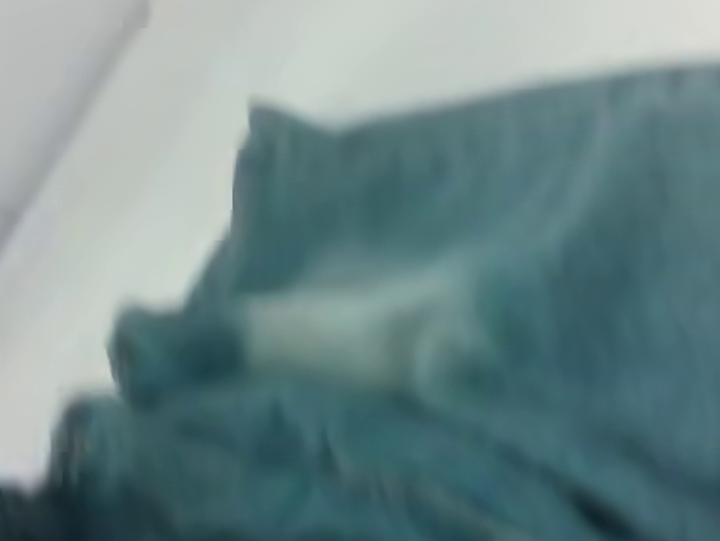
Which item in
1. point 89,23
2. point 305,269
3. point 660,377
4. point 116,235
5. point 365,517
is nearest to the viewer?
point 660,377

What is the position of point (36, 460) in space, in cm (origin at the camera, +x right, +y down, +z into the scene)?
(-18.7, 11.0, 65.5)

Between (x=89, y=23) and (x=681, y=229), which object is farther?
(x=89, y=23)

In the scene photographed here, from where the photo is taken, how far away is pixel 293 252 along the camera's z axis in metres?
0.56

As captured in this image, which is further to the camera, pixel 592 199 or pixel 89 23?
pixel 89 23

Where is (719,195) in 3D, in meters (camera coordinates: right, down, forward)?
(0.109, -0.022, 0.354)

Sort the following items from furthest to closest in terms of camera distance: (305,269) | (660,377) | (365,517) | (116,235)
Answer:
(116,235), (305,269), (365,517), (660,377)

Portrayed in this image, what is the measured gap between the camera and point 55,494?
537mm

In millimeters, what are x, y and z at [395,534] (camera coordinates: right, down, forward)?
(12, 87, 377)

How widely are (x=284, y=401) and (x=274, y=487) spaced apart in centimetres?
3.3

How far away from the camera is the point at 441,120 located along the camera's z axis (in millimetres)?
513

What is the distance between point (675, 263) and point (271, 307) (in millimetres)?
203

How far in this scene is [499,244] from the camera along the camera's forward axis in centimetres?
41.2

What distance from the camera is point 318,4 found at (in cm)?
70.9

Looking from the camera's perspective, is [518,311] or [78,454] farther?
[78,454]

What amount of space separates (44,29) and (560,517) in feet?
2.45

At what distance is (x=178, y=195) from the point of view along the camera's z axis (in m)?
0.71

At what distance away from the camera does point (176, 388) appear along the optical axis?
0.56 metres

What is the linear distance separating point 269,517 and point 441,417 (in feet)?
0.30

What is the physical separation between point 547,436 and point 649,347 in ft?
0.14

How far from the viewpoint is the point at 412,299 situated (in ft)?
1.40

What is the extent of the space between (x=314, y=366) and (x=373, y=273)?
5.7 centimetres

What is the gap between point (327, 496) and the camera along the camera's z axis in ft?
1.32
